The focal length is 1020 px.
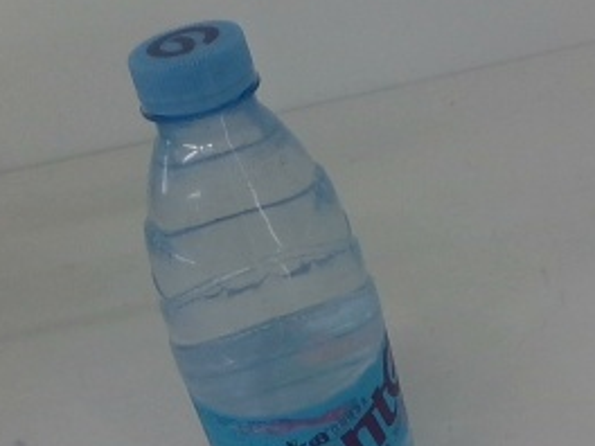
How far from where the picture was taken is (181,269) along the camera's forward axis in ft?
0.921

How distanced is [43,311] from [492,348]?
0.224 m

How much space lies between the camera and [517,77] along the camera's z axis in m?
0.617

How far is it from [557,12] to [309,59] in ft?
0.498

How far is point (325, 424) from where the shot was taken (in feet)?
0.974

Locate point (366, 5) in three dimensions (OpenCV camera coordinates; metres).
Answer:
(0.041, -0.130, 0.615)

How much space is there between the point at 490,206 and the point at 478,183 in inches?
0.94

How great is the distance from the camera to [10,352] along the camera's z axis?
0.469 meters

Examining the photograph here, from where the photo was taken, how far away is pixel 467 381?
376 millimetres

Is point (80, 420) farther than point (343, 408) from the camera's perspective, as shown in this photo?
Yes

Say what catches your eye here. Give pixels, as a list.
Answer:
- water bottle [273, 284]

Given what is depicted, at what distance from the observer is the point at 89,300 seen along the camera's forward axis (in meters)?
0.494

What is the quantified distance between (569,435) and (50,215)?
35.2 centimetres

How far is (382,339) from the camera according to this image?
1.008 feet

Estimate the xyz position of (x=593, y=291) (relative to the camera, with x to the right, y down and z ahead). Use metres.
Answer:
(0.119, 0.028, 0.409)

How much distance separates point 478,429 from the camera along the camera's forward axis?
35.3 cm

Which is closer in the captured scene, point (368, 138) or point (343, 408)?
point (343, 408)
